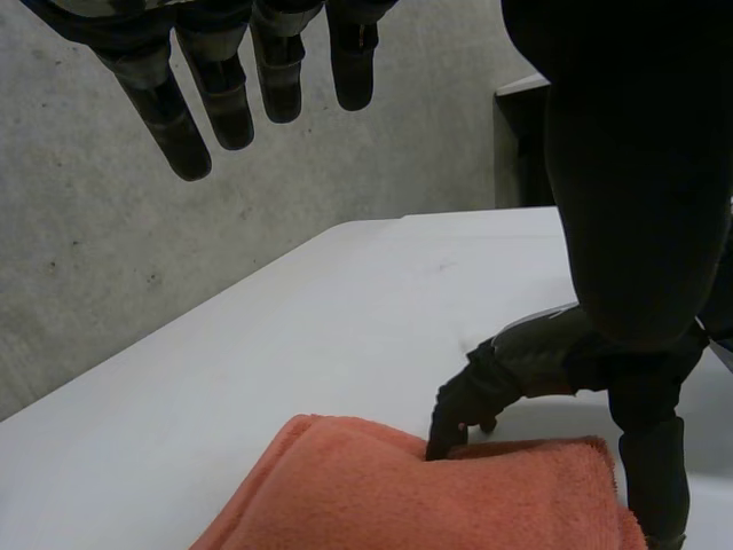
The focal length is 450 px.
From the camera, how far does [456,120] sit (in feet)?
4.730

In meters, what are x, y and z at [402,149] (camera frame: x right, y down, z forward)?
(0.094, -0.350, 1.215)

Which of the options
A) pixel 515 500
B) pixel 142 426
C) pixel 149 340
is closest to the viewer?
pixel 515 500

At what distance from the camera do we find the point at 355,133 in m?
1.060

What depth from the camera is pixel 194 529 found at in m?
0.312

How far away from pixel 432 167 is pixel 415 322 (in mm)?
928

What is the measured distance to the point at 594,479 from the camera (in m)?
0.216

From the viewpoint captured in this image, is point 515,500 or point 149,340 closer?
point 515,500

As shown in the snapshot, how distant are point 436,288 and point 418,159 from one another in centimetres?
80.0

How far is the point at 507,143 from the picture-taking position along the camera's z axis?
70.08 inches

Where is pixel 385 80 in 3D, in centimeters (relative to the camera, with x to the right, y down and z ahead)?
(4.5, -50.5, 114.1)

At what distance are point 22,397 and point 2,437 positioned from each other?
6.9 cm

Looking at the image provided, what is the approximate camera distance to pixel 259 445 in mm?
377

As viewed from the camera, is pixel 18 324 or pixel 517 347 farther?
pixel 18 324

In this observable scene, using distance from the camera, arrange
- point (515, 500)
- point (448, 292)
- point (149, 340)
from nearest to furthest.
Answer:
point (515, 500) < point (448, 292) < point (149, 340)

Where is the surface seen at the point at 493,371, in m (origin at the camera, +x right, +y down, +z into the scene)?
(0.069, 0.051, 0.246)

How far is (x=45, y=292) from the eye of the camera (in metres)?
0.590

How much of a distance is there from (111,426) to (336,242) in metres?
0.511

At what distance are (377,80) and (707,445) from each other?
105.0 cm

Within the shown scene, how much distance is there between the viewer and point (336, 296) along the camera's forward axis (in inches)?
24.61

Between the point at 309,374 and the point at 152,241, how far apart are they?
0.399m

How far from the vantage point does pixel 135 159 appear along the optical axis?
67.3 centimetres
